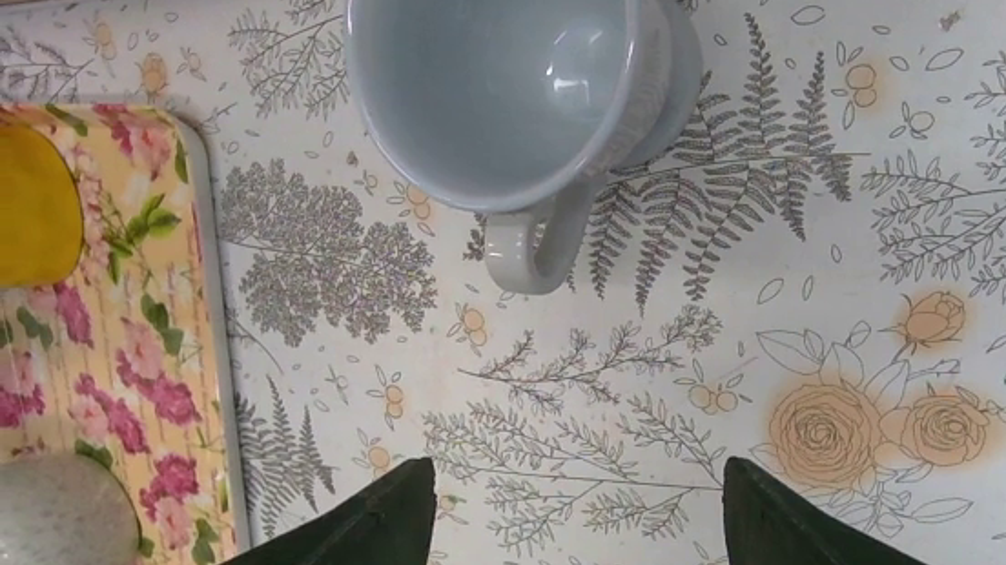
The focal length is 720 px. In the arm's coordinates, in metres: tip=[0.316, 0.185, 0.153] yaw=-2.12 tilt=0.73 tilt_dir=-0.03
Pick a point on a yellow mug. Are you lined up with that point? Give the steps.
Yellow mug: pixel (39, 190)
Spot straight below the gripper: (731, 345)
Gap right in the image ~ -0.370 m
Gap up in the image ~ 0.060 m
Image right, in the arm's axes = (cos(yaw), sin(yaw)) = (cos(-2.12), sin(-2.12)) = (-0.522, -0.853)
Image up, in the arm's axes = (-sin(yaw), cos(yaw)) = (0.853, -0.522)
Move = gap right * image right + gap up * image up = -0.370 * (-0.522, -0.853) + 0.060 * (0.853, -0.522) = (0.244, 0.284) m
Target = tip + move = (0.316, 0.185) + (0.244, 0.284) = (0.560, 0.469) m
Length of the move = sqrt(0.244**2 + 0.284**2) = 0.374 m
Lined up (within 0.02 m)? 0.374 >= 0.02, so no
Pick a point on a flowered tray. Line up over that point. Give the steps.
Flowered tray: pixel (115, 372)
Spot straight below the gripper: (731, 345)
Gap right in the image ~ -0.359 m
Gap up in the image ~ -0.044 m
Image right, in the arm's axes = (cos(yaw), sin(yaw)) = (cos(-2.12), sin(-2.12)) = (-0.522, -0.853)
Image up, in the arm's axes = (-sin(yaw), cos(yaw)) = (0.853, -0.522)
Move = gap right * image right + gap up * image up = -0.359 * (-0.522, -0.853) + (-0.044) * (0.853, -0.522) = (0.150, 0.329) m
Target = tip + move = (0.316, 0.185) + (0.150, 0.329) = (0.466, 0.514) m
Length of the move = sqrt(0.150**2 + 0.329**2) = 0.362 m
Lined up before moving (within 0.02 m)? 0.362 >= 0.02, so no
